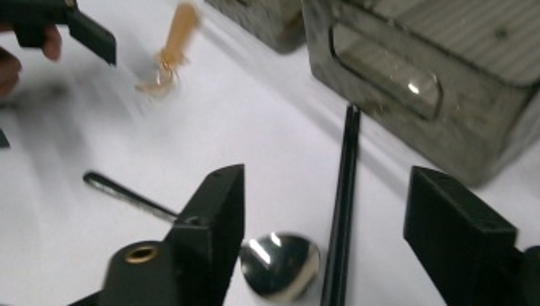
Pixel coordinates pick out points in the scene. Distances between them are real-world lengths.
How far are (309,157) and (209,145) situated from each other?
0.074 m

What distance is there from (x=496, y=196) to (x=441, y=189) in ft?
0.426

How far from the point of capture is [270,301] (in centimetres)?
17.5

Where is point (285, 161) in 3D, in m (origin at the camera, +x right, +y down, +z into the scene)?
(0.010, 0.006, 0.228)

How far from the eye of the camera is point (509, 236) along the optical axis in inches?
2.57

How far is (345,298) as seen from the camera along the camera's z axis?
169 mm

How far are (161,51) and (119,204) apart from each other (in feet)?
0.496

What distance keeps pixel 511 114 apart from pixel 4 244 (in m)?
0.299

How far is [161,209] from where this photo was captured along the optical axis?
225 millimetres

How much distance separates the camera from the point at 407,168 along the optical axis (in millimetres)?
205

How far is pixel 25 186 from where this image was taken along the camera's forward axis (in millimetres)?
266

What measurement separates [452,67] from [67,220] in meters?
0.243

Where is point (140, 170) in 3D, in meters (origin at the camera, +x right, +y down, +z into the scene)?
(-0.090, 0.012, 0.251)

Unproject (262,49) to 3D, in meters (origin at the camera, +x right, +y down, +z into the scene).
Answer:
(-0.006, -0.089, 0.309)

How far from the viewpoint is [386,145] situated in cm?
21.9

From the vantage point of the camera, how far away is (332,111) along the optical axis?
0.808ft

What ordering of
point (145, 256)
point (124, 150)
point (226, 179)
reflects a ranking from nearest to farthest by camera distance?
point (145, 256) → point (226, 179) → point (124, 150)

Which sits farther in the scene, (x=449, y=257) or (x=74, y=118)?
(x=74, y=118)

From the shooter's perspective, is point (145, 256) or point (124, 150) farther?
point (124, 150)

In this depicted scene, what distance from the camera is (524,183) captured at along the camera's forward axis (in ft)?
0.604

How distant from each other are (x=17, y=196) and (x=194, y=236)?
0.254 meters

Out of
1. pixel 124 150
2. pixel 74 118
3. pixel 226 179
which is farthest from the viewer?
pixel 74 118

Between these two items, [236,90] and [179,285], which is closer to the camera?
[179,285]
